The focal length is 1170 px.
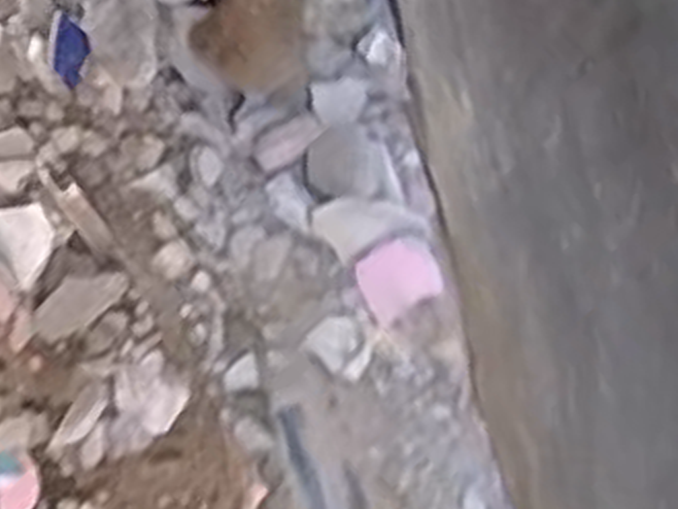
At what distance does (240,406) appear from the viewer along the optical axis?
118.4cm

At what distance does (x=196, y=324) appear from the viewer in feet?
3.807

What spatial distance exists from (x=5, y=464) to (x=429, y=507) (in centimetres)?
42.3

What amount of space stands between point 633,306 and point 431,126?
0.443 meters

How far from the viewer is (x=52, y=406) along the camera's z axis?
1.125m

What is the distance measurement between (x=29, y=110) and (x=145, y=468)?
361 millimetres

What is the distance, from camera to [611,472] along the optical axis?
31.39 inches

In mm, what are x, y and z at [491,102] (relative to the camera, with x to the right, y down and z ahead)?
(114, -115, 886)

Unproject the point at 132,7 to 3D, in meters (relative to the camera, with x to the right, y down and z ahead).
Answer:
(-0.187, -0.225, 1.045)

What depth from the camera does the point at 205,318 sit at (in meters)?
1.162

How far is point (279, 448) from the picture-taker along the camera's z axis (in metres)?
1.194

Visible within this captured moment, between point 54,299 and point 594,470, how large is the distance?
509mm

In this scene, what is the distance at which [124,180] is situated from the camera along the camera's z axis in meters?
1.104

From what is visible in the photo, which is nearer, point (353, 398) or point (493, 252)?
point (493, 252)

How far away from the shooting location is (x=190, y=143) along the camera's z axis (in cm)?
112.8

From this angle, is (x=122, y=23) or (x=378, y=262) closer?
(x=122, y=23)

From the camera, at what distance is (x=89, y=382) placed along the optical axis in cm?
109.9

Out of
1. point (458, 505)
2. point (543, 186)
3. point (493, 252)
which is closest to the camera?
point (543, 186)

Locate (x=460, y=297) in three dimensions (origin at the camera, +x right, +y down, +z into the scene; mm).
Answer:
(119, 42, 1164)

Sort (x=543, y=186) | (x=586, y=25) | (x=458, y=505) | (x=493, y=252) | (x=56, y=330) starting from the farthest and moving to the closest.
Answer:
1. (x=458, y=505)
2. (x=56, y=330)
3. (x=493, y=252)
4. (x=543, y=186)
5. (x=586, y=25)

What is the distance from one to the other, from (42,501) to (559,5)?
2.349ft

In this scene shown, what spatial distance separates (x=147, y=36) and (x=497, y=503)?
57.3cm

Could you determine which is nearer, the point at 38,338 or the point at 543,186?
the point at 543,186
